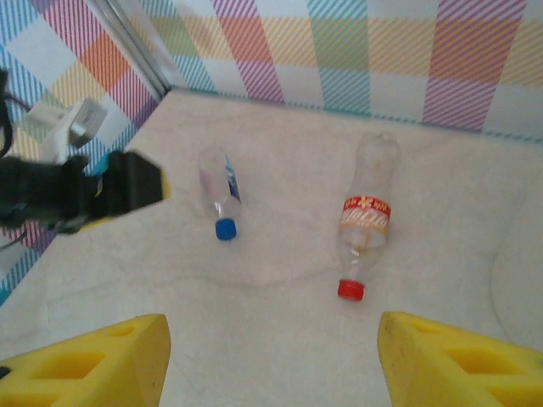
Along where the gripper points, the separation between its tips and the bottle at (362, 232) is 28.8 centimetres.
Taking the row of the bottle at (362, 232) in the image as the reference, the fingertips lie below it.
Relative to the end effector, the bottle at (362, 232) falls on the right.
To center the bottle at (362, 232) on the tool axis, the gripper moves 11.5 centimetres right and 14.1 centimetres down.
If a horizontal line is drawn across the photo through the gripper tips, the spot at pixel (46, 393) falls below it.
